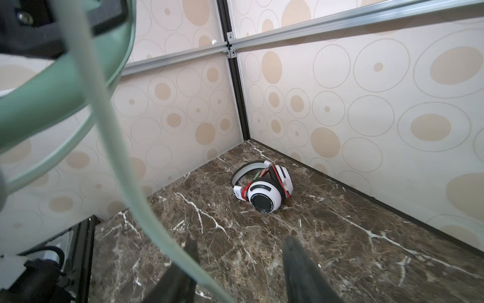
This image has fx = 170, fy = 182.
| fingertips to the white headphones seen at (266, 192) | 0.373m |
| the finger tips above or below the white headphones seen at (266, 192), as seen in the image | below |
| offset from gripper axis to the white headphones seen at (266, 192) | right: 0.070m and down: 0.214m |
